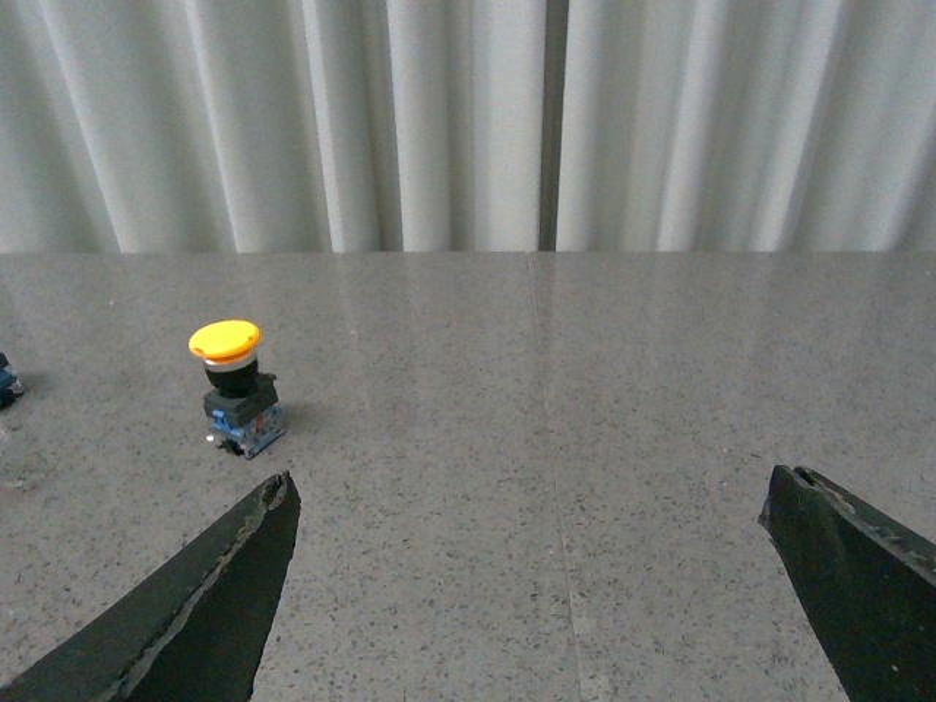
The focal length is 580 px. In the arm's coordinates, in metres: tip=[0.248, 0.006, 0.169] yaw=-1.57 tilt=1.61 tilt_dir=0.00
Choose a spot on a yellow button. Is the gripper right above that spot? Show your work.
Yellow button: pixel (236, 386)
Going straight down, the gripper lands: below the picture
Gap right in the picture ~ -0.143 m
Gap up in the picture ~ 0.206 m
Picture right, in the arm's axes = (cos(yaw), sin(yaw)) = (cos(-1.57), sin(-1.57)) = (0.001, -1.000)
Picture up, in the arm's axes = (-sin(yaw), cos(yaw)) = (1.000, 0.001)
Move = gap right * picture right + gap up * picture up = -0.143 * (0.001, -1.000) + 0.206 * (1.000, 0.001) = (0.206, 0.143) m
Target = tip + move = (0.248, 0.006) + (0.206, 0.143) = (0.454, 0.149) m
Length of the move = sqrt(0.206**2 + 0.143**2) = 0.251 m
Lined up (within 0.02 m)? 0.251 >= 0.02, so no
